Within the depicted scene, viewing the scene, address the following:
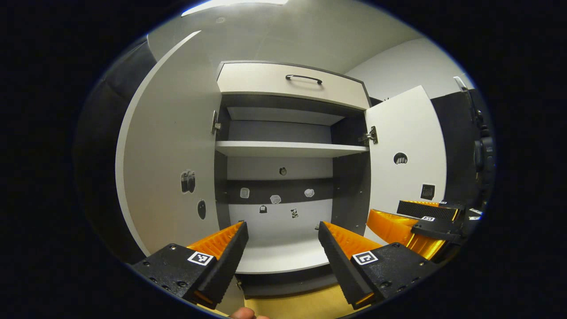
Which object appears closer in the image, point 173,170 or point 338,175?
point 173,170

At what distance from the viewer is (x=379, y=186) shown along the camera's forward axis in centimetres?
30.5

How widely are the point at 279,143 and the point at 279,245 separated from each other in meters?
0.499

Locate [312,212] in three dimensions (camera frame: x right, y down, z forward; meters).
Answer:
(0.130, 0.246, 0.570)

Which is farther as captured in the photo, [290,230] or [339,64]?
[339,64]

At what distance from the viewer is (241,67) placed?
0.927 feet

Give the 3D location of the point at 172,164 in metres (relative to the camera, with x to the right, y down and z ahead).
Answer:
(-0.118, 0.003, 0.119)

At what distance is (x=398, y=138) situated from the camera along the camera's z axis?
24.3 centimetres

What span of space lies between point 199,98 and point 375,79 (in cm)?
125.9

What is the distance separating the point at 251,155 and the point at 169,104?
0.376m

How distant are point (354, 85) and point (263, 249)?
782 millimetres

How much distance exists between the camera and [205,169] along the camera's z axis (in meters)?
0.228

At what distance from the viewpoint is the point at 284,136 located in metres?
0.557

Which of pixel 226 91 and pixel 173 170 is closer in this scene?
pixel 173 170

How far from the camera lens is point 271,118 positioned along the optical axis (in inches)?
20.20

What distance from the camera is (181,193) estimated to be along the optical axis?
135 mm

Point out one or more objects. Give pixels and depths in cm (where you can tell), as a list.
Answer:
- white bottom board (284,257): 42.7 cm
- dark handle (303,78): 32.0 cm
- white shelf (290,149)

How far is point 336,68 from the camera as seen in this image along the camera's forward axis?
3.653 ft
